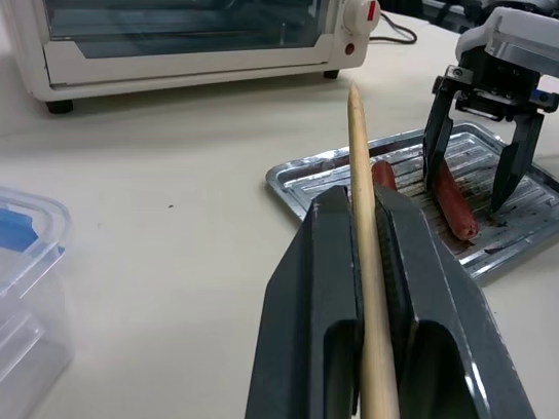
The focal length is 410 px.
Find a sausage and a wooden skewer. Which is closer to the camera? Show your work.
Sausage: pixel (459, 218), depth: about 27.6 cm
Wooden skewer: pixel (380, 404), depth: about 5.8 cm
Compare the depths: 5.8 < 27.6
Answer: wooden skewer
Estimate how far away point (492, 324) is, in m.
0.062
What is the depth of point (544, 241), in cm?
27.5
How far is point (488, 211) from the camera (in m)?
0.302
